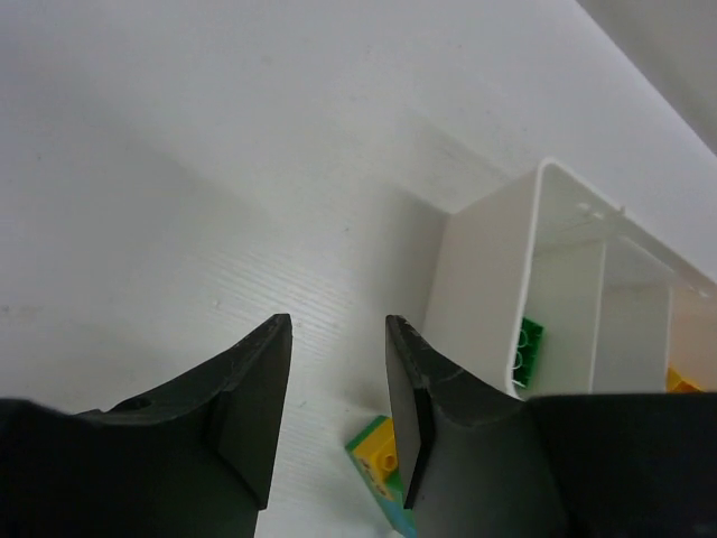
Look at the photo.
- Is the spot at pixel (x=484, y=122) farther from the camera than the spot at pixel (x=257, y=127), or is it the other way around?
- the spot at pixel (x=484, y=122)
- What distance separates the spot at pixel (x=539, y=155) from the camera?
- 39.1 centimetres
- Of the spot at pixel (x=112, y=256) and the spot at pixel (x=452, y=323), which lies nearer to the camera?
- the spot at pixel (x=112, y=256)
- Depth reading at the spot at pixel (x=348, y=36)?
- 30.3 centimetres
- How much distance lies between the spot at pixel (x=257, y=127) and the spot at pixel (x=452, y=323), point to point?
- 16.5 centimetres
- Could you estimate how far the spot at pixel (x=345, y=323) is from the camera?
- 26.9 centimetres
